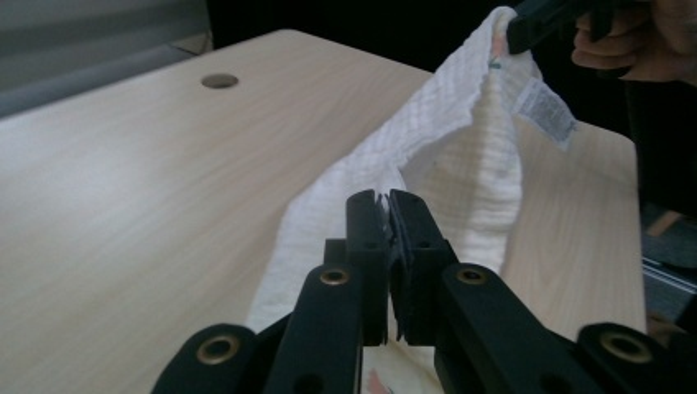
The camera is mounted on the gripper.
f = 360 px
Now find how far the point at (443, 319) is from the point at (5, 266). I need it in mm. Straight line: 311 mm.
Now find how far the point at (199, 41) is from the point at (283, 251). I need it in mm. Straight line: 1812 mm.
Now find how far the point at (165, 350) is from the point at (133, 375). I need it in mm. Straight line: 19 mm.
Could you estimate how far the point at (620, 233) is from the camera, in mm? Close to 335 mm.
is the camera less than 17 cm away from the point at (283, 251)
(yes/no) no
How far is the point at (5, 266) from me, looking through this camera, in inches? Maybe 9.7 in.
